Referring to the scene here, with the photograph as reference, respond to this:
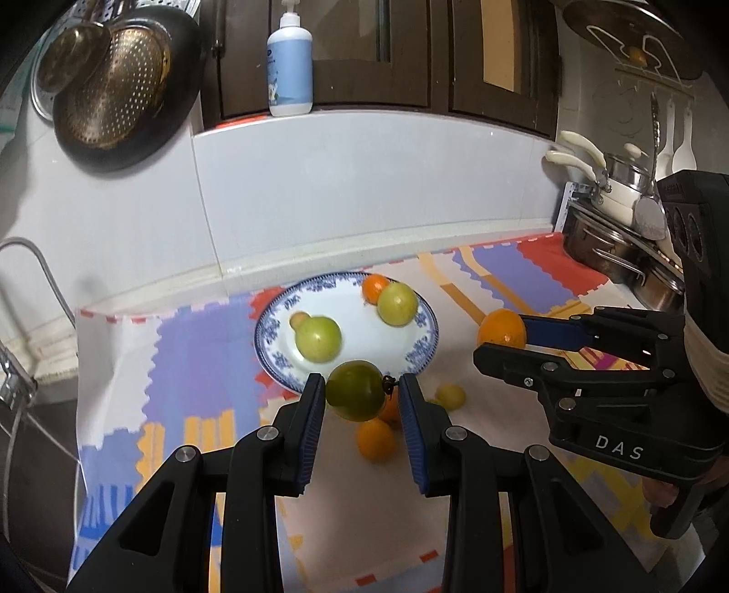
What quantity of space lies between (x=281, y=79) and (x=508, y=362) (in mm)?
381

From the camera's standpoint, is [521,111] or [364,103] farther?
[521,111]

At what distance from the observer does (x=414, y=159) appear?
37.2 centimetres

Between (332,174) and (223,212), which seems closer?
(223,212)

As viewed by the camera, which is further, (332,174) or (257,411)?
(332,174)

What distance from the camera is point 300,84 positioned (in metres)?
0.264

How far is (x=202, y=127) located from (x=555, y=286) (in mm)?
633

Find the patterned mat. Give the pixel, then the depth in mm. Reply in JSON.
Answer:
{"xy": [192, 347], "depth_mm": 316}

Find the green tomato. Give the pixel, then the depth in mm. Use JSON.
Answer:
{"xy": [356, 390], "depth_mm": 115}

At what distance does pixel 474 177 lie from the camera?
1.390ft

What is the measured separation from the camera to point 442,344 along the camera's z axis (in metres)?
0.323

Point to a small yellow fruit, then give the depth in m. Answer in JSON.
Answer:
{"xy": [451, 395], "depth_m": 0.243}

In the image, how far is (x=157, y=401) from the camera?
0.819 ft

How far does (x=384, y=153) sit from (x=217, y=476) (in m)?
0.404

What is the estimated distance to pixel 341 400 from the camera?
0.116 m

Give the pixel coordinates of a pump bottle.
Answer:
[290, 64]

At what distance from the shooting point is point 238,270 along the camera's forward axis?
0.380 meters

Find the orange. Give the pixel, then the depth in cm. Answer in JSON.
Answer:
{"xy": [501, 329], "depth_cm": 14.6}

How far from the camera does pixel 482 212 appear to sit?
47.7 cm

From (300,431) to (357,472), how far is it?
6.43 inches

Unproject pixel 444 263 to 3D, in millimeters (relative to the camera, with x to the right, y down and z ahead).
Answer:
(143, -80, 462)

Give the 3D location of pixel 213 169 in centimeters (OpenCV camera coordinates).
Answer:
(-18.6, -17.8, 28.6)
